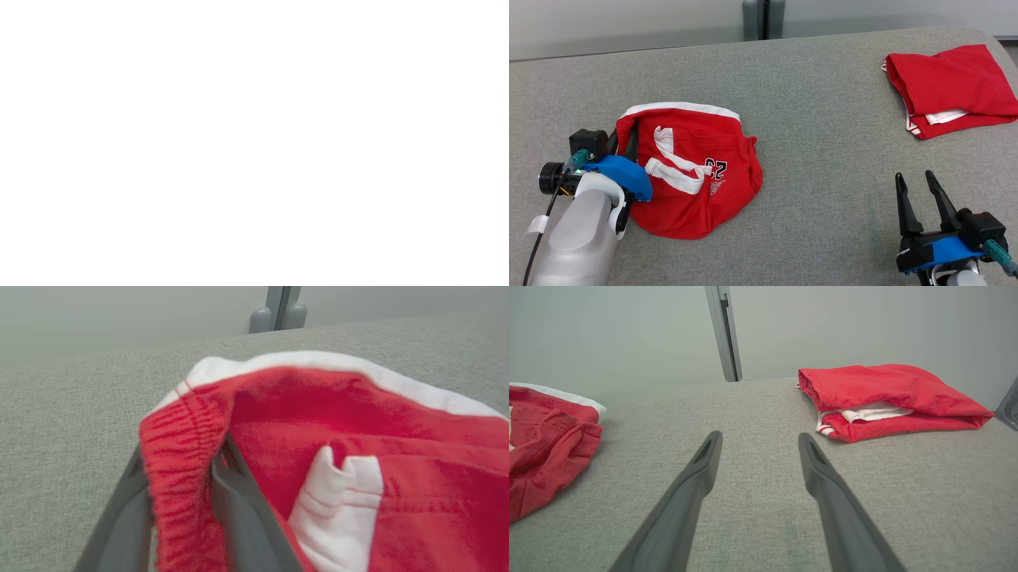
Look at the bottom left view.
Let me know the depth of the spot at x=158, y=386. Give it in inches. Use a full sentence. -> Relative to the camera, the spot at x=158, y=386 sits at a depth of 9.0 inches.
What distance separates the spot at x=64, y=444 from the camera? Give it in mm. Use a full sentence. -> The z-distance from the camera to the spot at x=64, y=444 is 179 millimetres.
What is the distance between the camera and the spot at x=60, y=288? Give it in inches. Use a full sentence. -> Along the camera's viewing axis, the spot at x=60, y=288 is 17.0 inches out.
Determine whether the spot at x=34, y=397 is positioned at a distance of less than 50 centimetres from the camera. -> yep
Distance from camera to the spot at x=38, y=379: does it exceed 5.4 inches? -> yep
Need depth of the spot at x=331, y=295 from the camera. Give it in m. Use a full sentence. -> The z-distance from the camera to the spot at x=331, y=295 is 0.611 metres.
